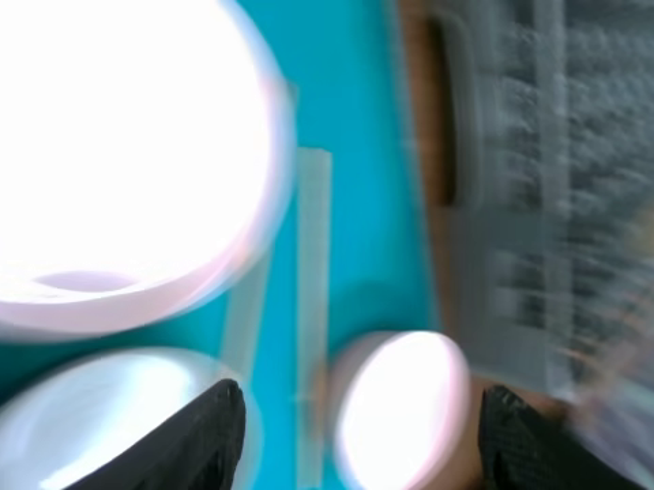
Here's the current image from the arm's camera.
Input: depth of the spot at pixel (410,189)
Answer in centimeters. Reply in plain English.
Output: Close to 35 cm.
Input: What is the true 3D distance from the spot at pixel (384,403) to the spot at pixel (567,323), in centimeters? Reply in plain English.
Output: Around 15 cm.
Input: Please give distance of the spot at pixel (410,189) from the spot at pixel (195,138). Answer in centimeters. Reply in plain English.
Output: That's roughly 17 cm.
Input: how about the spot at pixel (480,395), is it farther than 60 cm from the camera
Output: no
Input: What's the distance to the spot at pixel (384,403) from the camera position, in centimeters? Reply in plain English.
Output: 31 cm.
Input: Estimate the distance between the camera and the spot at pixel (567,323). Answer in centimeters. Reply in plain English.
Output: Close to 32 cm.
